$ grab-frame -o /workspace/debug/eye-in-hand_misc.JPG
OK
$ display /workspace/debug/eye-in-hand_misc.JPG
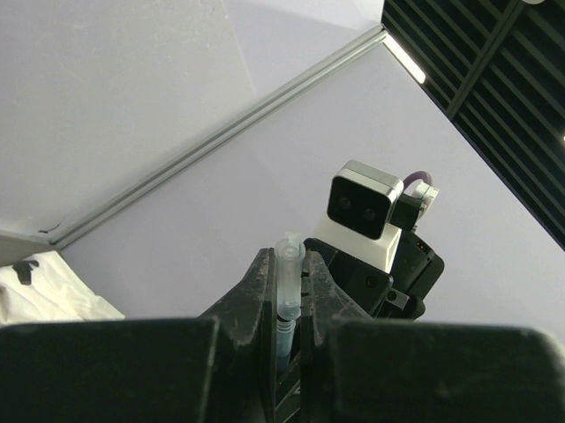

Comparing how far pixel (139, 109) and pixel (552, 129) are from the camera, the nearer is pixel (139, 109).
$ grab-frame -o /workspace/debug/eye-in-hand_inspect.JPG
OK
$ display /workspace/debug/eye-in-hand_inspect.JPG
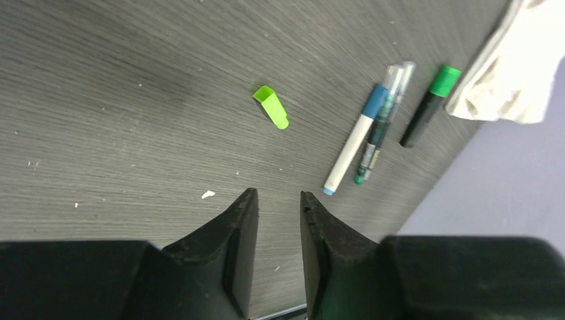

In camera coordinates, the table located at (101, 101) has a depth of 0.140 meters.
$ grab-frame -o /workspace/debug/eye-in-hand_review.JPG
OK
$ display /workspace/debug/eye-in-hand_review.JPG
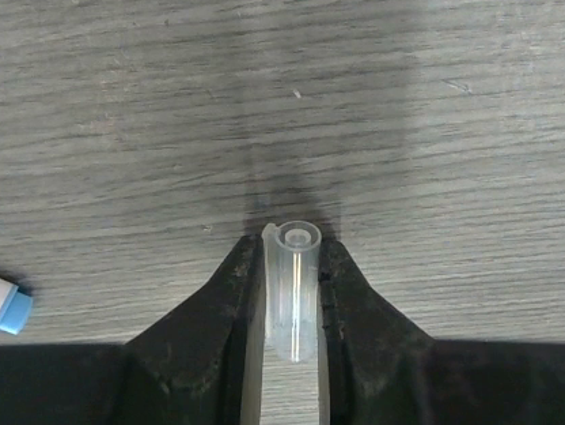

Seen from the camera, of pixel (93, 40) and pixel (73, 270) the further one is pixel (73, 270).
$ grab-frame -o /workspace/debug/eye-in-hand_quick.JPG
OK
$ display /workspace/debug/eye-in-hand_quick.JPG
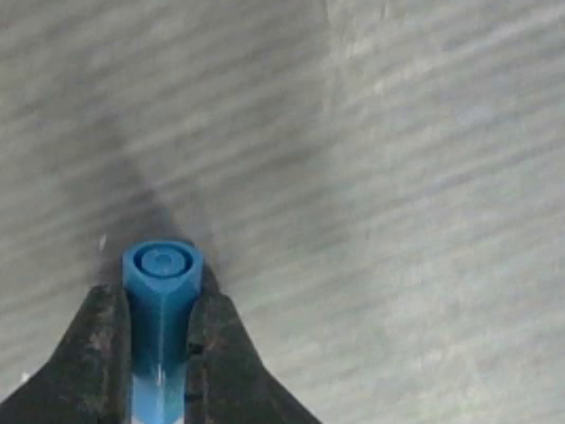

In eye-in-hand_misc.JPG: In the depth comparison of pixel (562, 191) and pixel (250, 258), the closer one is pixel (250, 258).
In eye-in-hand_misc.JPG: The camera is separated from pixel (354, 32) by 0.907 meters.
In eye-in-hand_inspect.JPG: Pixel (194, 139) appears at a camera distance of 0.184 meters.
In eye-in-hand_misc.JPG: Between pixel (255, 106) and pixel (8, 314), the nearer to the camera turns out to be pixel (8, 314).
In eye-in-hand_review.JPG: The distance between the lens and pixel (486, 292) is 0.160 meters.
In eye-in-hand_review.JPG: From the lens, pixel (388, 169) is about 0.137 meters away.
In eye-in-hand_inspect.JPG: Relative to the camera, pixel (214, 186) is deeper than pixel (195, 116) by 0.042 meters.
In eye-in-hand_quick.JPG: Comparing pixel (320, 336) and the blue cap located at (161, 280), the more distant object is pixel (320, 336).
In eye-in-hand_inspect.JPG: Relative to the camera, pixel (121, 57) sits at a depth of 0.135 meters.
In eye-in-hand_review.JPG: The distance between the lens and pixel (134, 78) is 0.123 meters.
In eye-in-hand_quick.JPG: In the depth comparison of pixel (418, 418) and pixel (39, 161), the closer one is pixel (39, 161).
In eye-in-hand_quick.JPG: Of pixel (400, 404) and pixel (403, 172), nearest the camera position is pixel (403, 172).
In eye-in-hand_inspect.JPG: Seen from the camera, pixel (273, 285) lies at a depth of 0.382 meters.
